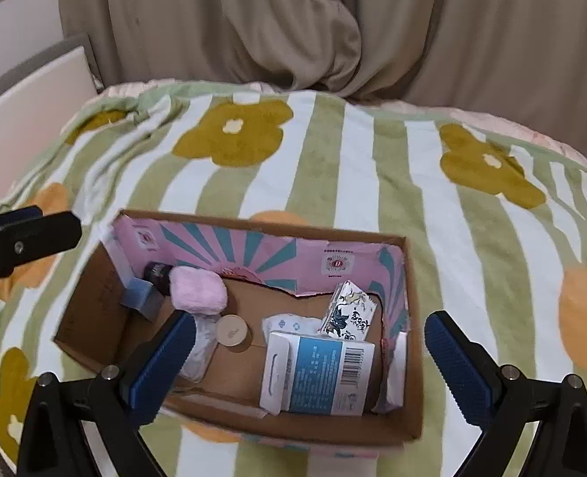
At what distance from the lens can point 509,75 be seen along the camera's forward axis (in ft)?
1.672

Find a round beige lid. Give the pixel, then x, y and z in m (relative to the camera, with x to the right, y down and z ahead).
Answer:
(232, 330), at (-0.062, 0.092, 0.257)

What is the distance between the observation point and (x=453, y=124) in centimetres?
52.0

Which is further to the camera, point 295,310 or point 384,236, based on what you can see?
point 295,310

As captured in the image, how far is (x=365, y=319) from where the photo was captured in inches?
10.07

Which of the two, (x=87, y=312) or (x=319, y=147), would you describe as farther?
(x=319, y=147)

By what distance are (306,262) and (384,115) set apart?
1.657 feet

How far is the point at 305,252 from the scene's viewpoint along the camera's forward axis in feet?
0.816

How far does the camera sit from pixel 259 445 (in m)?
0.209

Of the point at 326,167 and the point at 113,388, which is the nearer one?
the point at 113,388

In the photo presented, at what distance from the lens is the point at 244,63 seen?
29.01 inches

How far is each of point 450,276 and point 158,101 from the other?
784 millimetres

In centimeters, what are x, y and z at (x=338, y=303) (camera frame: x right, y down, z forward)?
(4.2, 6.1, 24.8)

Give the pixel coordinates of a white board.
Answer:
[20, 124]

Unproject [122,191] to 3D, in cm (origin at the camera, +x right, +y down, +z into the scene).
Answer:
(-32.5, -8.7, 43.7)

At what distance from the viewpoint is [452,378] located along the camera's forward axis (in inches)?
2.96

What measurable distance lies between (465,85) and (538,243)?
2.041 ft

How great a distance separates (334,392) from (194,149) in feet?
1.643

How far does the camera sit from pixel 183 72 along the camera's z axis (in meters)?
0.764
